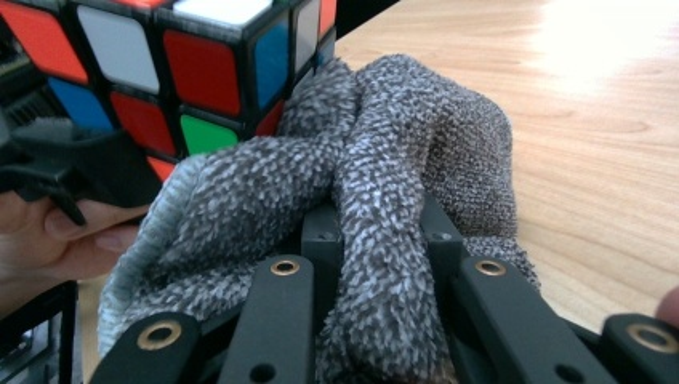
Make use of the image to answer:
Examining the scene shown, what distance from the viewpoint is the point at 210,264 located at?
7.8 centimetres

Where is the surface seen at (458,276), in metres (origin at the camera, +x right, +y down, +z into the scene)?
(0.025, 0.017, 0.072)

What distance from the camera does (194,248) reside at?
0.074 metres

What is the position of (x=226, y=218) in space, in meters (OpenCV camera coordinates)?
(-0.024, 0.006, 0.074)

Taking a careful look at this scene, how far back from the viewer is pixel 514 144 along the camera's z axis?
0.776 feet

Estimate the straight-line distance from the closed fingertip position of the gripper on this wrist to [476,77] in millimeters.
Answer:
261

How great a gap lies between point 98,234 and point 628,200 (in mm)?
274

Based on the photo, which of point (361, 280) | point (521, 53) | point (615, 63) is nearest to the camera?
point (361, 280)

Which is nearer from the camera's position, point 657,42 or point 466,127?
point 466,127

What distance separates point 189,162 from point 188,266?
23mm

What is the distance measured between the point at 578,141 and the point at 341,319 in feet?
0.725

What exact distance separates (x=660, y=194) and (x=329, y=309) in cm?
19.4

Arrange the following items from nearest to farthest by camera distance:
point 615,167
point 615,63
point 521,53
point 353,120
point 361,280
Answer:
point 361,280 < point 353,120 < point 615,167 < point 615,63 < point 521,53

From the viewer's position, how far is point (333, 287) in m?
0.075

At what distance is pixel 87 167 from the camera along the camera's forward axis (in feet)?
0.293

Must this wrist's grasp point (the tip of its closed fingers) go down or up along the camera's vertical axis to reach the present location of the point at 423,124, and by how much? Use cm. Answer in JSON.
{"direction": "up", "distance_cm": 2.4}

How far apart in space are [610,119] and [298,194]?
0.239m

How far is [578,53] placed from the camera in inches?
11.38

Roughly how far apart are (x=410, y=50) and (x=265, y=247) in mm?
391

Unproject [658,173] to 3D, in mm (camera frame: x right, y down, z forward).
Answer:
(170, -10, 183)

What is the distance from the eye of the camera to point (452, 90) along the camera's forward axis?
3.88 inches

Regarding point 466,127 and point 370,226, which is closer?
point 370,226

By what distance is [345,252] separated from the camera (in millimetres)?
74

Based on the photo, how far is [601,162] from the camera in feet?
0.661

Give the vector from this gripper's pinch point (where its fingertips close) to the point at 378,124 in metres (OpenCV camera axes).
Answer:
(0.001, -0.023, -0.025)

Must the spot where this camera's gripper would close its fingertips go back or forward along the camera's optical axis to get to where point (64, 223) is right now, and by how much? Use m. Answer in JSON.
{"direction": "forward", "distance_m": 0.050}
